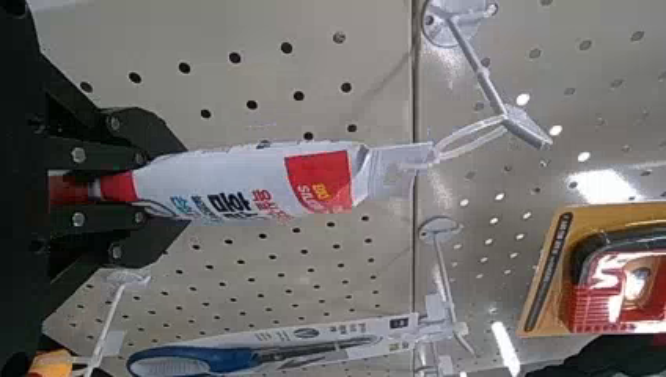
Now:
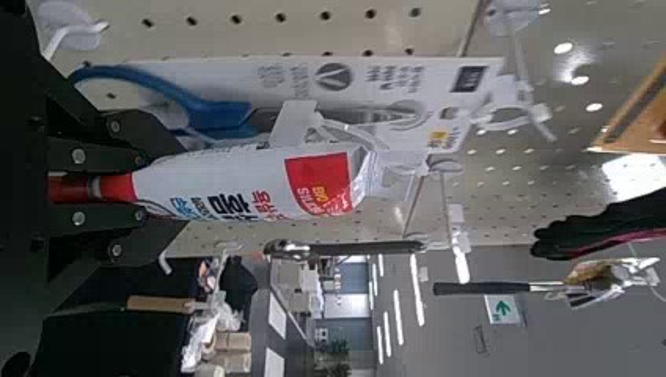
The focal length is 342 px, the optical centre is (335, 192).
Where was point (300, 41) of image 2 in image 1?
[288, 266]
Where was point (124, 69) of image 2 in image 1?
[167, 350]
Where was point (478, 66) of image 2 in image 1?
[402, 318]
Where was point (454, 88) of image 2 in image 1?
[392, 327]
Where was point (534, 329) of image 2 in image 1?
out of view
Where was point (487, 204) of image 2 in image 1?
[481, 338]
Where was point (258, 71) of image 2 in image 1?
[255, 336]
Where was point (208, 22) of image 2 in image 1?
[220, 266]
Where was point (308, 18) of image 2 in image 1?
[291, 254]
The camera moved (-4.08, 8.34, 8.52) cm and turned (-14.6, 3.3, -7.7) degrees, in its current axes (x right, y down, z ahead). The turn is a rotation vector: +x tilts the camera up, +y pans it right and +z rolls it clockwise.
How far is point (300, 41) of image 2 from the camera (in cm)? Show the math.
In image 1: (288, 266)
Lens distortion: small
With the camera's turn undone = (288, 266) rotated by (14.6, -3.3, 7.7) degrees = (265, 170)
Disparity in y = 170 − 41 = 129 px
Pixels from centre = 170 − 192 = -22 px
Depth = (focal length × move down − pixels from centre × move ahead) / disparity = (342 × 8.34 − (-22) × 8.52) / 129 = (2852.28 − (-187.44)) / 129 = 3039.72 / 129 = 23.6 cm
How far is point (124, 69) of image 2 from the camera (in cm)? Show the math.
In image 1: (167, 350)
Lens distortion: small
With the camera's turn undone = (167, 350) rotated by (14.6, -3.3, 7.7) degrees = (142, 233)
Disparity in y = 233 − 69 = 164 px
Pixels from centre = 233 − 192 = 41 px
Depth = (focal length × move down − pixels from centre × move ahead) / disparity = (342 × 8.34 − 41 × 8.52) / 164 = (2852.28 − 349.32) / 164 = 2502.96 / 164 = 15.3 cm
